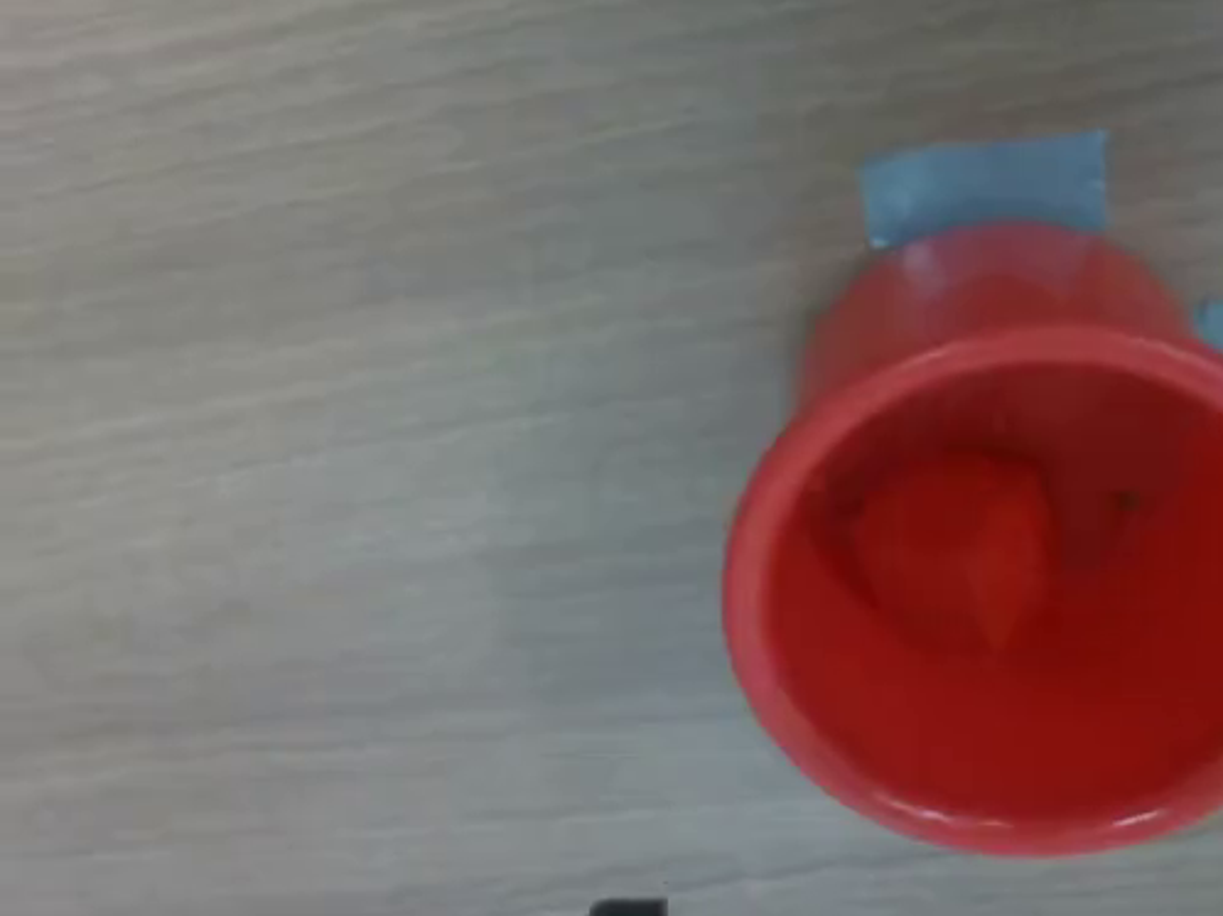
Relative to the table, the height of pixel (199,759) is 0.0 centimeters.
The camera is 26.5 centimeters above the table.
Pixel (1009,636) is 2.6 centimeters above the table.
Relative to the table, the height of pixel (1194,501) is 2.4 centimeters.
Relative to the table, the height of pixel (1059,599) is 1.8 centimeters.
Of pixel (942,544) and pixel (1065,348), pixel (1065,348) is higher.
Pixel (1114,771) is 6.5 centimeters above the table.
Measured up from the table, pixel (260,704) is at 0.0 centimeters.
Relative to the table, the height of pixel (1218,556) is 4.1 centimeters.
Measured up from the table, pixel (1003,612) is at 2.8 centimeters.
